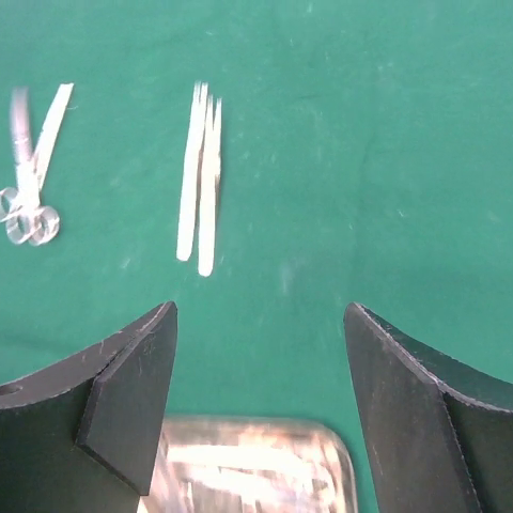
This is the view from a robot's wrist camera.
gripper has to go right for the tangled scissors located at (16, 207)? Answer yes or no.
no
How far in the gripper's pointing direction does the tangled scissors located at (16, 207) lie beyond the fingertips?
20.1 centimetres
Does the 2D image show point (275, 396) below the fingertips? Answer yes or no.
yes
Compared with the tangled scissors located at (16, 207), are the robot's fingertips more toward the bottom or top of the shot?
bottom
